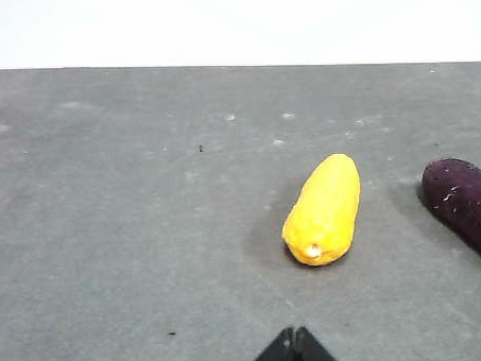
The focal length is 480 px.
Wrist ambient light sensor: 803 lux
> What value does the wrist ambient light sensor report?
803 lux
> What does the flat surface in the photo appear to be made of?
The surface appears to be made of a stone-like or concrete-like material.
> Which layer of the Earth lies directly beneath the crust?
The mantle
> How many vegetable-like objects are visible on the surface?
Two objects
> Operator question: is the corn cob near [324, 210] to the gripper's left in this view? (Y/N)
N
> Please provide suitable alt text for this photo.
A yellow elongated object and a partly visible dark purple one rest on a grey surface before a white background.
